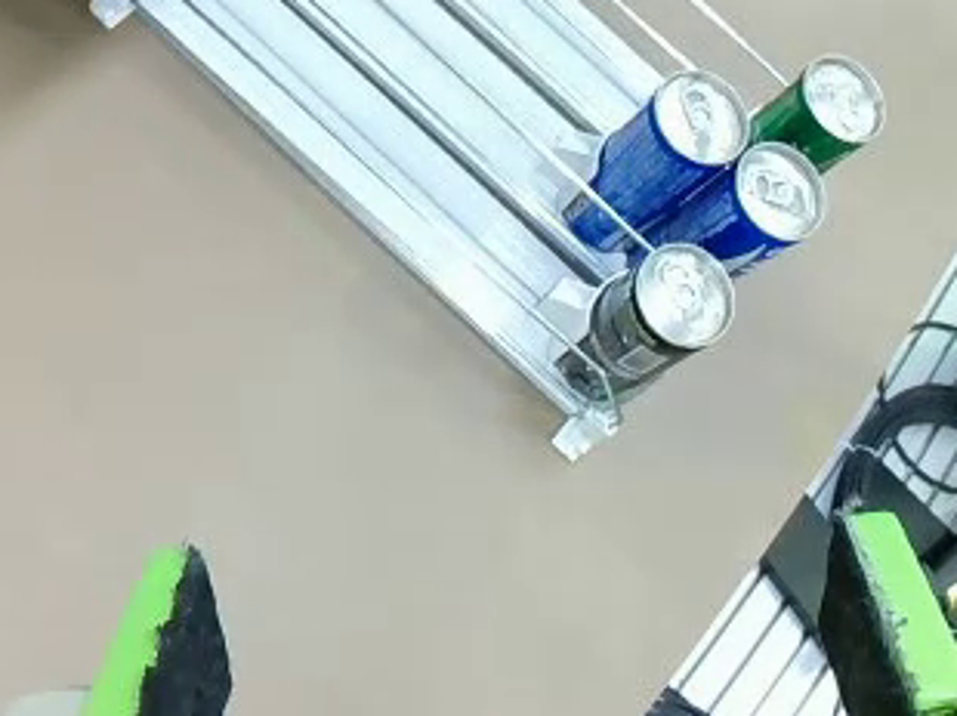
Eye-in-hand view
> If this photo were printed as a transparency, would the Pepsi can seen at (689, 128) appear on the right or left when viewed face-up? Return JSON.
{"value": "right"}
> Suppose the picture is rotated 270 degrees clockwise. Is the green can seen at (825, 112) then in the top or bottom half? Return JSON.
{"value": "top"}
